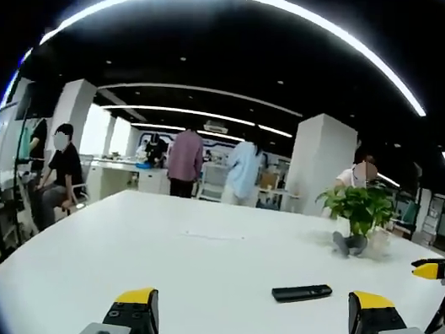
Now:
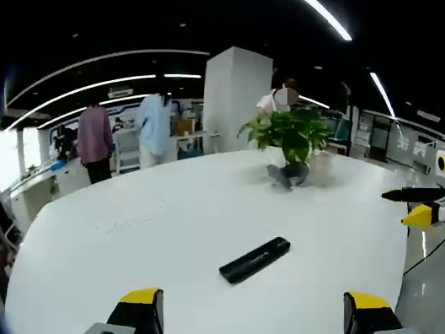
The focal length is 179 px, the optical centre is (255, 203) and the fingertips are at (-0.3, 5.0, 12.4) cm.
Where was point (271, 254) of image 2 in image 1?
[316, 294]
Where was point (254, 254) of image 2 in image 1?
[303, 289]
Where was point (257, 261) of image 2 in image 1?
[305, 294]
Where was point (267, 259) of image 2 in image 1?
[312, 295]
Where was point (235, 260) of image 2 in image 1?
[288, 287]
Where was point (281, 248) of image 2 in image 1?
[324, 292]
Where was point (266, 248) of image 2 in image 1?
[314, 288]
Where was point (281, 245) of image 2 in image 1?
[325, 290]
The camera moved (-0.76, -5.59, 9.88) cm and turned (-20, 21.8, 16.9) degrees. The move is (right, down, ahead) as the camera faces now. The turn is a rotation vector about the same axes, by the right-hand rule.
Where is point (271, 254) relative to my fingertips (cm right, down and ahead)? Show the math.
Same point in image 1: (316, 294)
Lens distortion: too large to triangulate
Depth by eye ≈ 32.4 cm
Right of the camera ≈ 3.0 cm
Down from the camera ≈ 9.6 cm
Offset = (right, down, depth) - fingertips = (3.0, 9.6, 32.4) - (-0.3, 5.0, 12.4) = (3.3, 4.6, 20.0) cm
Between the fingers? no
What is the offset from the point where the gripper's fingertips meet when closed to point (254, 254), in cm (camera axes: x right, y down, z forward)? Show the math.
Same point in image 1: (303, 289)
Lens distortion: too large to triangulate
Depth by eye ≈ 32.1 cm
Right of the camera ≈ -0.2 cm
Down from the camera ≈ 9.6 cm
Offset = (right, down, depth) - fingertips = (-0.2, 9.6, 32.1) - (-0.3, 5.0, 12.4) = (0.1, 4.6, 19.7) cm
Between the fingers? no
